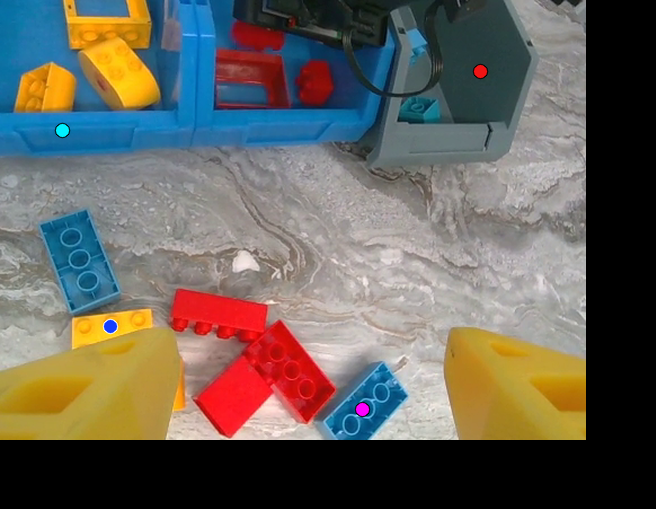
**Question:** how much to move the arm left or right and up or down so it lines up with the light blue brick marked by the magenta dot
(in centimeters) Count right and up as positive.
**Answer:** (3.8, -21.0)

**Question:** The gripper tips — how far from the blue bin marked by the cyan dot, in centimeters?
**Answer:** 26.3

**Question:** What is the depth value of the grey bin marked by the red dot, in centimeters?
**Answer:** 45.2

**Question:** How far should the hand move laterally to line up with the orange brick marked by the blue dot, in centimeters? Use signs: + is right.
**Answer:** -12.7

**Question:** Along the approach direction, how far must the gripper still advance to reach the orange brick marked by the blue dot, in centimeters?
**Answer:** 14.3

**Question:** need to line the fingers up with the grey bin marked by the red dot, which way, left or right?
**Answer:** right

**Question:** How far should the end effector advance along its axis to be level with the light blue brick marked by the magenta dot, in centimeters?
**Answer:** 14.8

